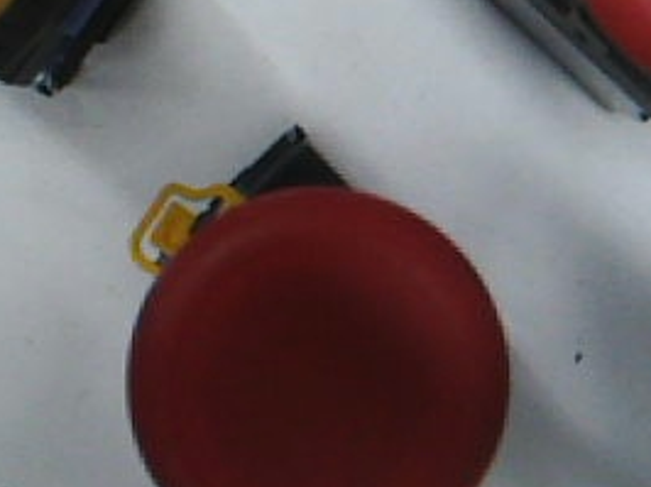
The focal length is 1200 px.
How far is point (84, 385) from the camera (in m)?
0.194
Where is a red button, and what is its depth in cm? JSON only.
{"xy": [316, 358], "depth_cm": 11.9}
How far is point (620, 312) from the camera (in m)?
0.191
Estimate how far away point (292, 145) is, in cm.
19.0
